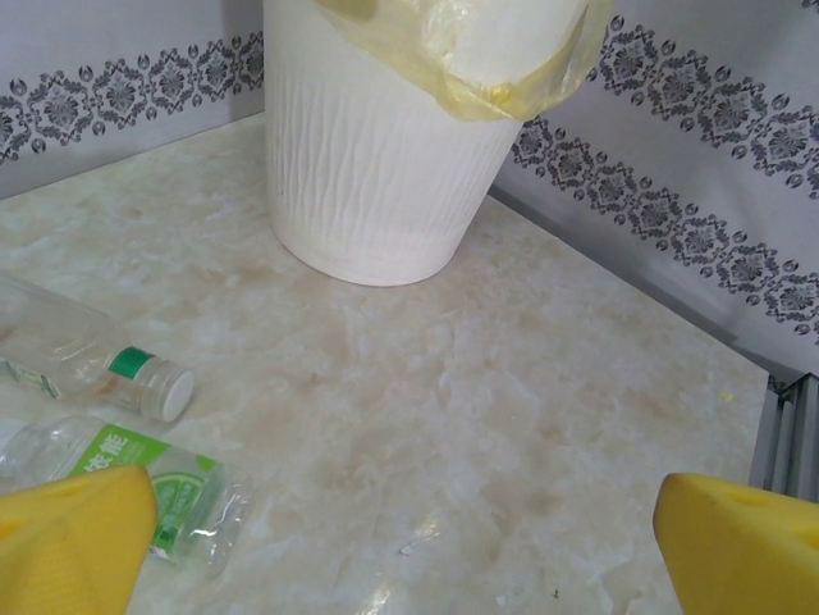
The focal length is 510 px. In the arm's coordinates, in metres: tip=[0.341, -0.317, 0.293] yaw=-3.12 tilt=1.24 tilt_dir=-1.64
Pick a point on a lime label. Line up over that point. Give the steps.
Lime label: pixel (181, 473)
Going straight down, the gripper lands: below the picture
Offset right in the picture ≈ -0.081 m
Offset up in the picture ≈ 0.098 m
Picture right, in the arm's axes = (cos(yaw), sin(yaw)) = (cos(-3.12), sin(-3.12)) = (-1.000, -0.022)
Picture up, in the arm's axes = (-sin(yaw), cos(yaw)) = (0.022, -1.000)
Move = offset right * picture right + offset up * picture up = -0.081 * (-1.000, -0.022) + 0.098 * (0.022, -1.000) = (0.083, -0.096) m
Goal = tip + move = (0.341, -0.317) + (0.083, -0.096) = (0.424, -0.413) m
Distance to move = sqrt(0.083^2 + (-0.096)^2) = 0.127 m
Lined up before moving (within 0.02 m)? 0.127 >= 0.02, so no
